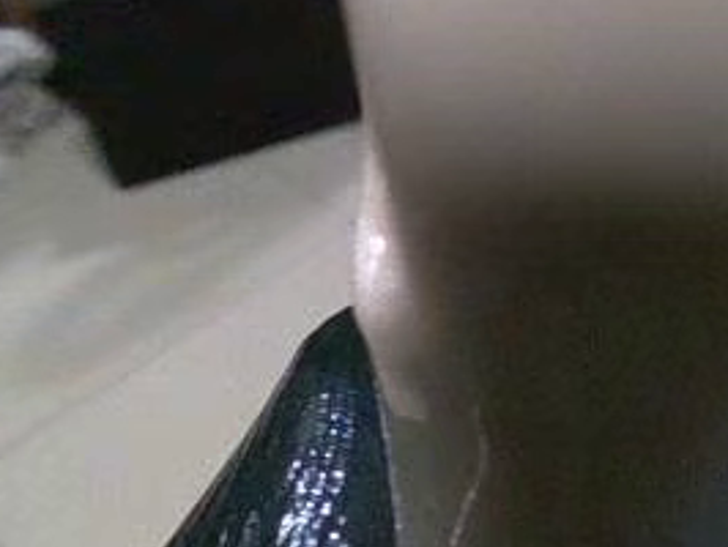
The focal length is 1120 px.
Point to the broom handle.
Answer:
(655, 132)

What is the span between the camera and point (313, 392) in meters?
0.067

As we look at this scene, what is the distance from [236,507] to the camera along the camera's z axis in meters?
0.063

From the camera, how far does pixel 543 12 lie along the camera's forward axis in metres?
0.047

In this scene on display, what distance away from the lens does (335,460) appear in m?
0.064

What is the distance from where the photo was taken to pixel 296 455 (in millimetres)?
64
